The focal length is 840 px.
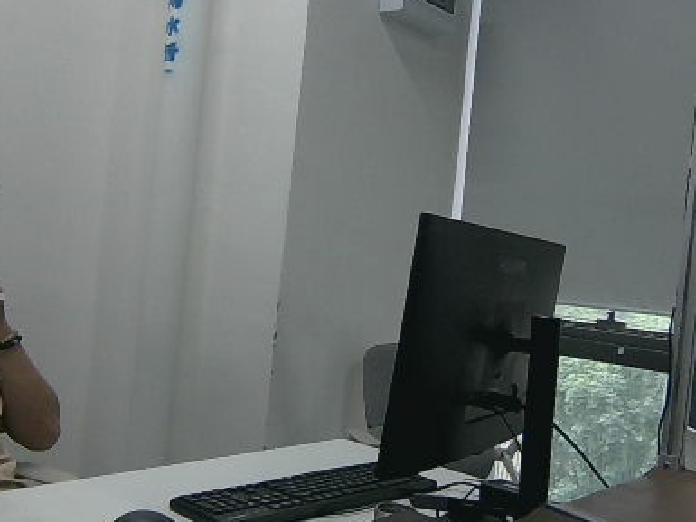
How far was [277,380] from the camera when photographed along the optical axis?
2373 mm

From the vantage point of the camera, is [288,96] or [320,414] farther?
[320,414]

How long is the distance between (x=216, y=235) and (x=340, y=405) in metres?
0.645

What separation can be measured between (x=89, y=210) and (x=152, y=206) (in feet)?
0.755

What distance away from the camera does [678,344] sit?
126.2cm

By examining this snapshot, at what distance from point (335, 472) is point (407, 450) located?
1.489ft

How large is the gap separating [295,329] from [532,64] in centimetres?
126.6

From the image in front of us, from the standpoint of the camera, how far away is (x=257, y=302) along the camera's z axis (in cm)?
239.3

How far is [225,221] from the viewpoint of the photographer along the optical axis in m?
2.481

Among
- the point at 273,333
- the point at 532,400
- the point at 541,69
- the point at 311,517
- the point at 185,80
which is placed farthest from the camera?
the point at 541,69

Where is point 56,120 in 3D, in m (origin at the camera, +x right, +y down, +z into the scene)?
(-0.851, -0.413, 2.543)

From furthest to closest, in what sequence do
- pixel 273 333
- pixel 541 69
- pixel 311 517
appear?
1. pixel 541 69
2. pixel 273 333
3. pixel 311 517

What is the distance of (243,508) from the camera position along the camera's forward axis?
118.7cm

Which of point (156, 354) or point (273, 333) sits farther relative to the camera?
point (156, 354)

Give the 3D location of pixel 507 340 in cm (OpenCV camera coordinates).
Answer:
(22.8, 11.4, 118.9)

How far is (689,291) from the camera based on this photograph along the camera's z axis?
1.262m

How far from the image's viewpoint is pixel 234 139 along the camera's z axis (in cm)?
247.8

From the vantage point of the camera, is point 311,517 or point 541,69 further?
point 541,69

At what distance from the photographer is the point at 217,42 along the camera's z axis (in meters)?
2.538

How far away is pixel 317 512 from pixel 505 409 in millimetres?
318

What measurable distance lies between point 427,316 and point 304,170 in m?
1.463

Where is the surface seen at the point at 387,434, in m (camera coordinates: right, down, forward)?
(0.046, 0.199, 0.955)

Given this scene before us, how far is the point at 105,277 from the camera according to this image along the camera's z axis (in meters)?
2.684
